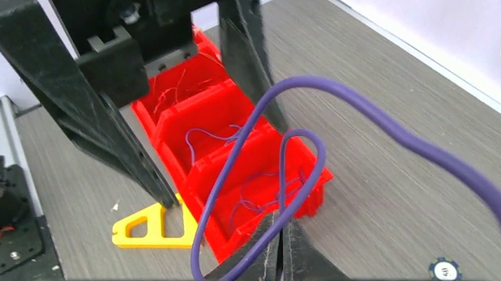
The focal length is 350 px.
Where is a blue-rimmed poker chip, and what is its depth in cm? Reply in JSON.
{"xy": [444, 269], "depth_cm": 45.0}
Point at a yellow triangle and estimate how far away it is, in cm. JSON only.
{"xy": [151, 215], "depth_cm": 51.5}
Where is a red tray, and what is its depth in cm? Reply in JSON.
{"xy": [196, 101], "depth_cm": 54.4}
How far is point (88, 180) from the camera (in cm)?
58.0
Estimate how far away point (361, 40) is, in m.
0.719
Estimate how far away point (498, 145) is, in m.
0.549
